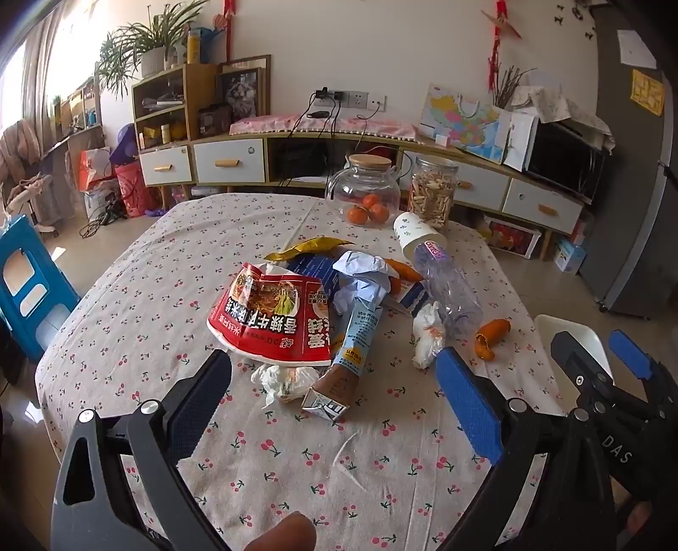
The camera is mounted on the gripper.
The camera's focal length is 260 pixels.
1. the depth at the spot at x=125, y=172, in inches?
Around 42.4 inches.
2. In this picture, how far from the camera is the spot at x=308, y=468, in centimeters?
Around 17.9 centimeters.
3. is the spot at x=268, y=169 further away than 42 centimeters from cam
Yes.
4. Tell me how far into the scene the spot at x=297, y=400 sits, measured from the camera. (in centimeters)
Around 23.1 centimeters.
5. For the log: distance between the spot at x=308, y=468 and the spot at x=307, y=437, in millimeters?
Around 30 millimeters.
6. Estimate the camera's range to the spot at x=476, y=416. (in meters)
Around 0.072 meters.
